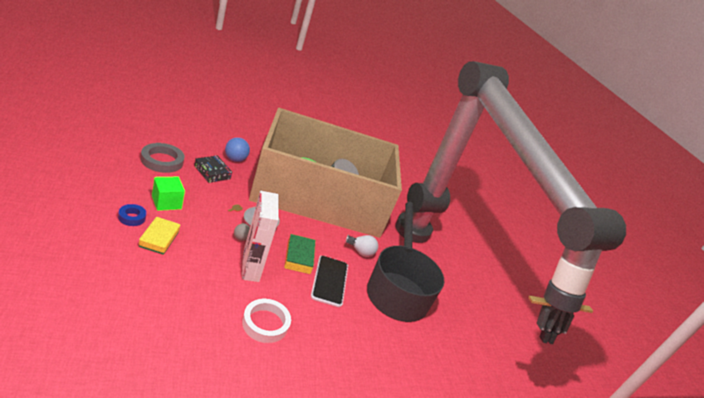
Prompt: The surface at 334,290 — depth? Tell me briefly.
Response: It's 123 cm away.

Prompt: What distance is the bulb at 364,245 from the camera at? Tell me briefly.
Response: Depth: 135 cm.

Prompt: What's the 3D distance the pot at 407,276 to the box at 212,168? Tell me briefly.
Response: 61 cm or so.

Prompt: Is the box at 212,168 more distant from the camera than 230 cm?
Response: no

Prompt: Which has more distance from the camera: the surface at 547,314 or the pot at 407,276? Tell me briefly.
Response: The pot at 407,276 is farther.

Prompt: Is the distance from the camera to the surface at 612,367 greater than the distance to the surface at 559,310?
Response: yes

